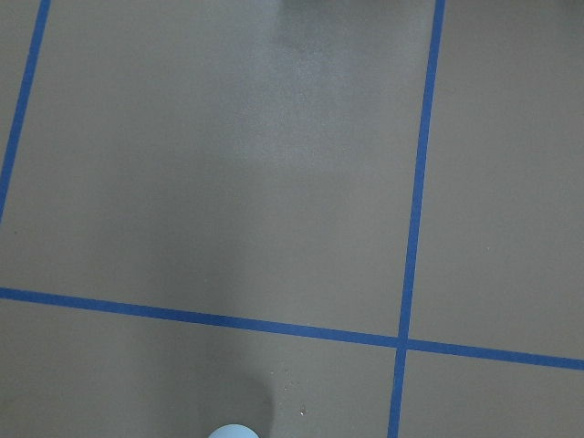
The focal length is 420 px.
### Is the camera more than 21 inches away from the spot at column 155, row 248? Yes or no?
no

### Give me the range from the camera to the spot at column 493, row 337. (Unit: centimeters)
The spot at column 493, row 337 sits about 41.6 centimeters away.

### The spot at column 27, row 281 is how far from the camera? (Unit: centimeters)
Roughly 39.3 centimeters from the viewpoint.

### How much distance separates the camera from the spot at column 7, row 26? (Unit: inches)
16.3 inches or so.

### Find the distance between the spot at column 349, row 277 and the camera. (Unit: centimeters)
Close to 41.2 centimeters.

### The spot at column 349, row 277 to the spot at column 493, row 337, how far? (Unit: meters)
I get 0.155 meters.

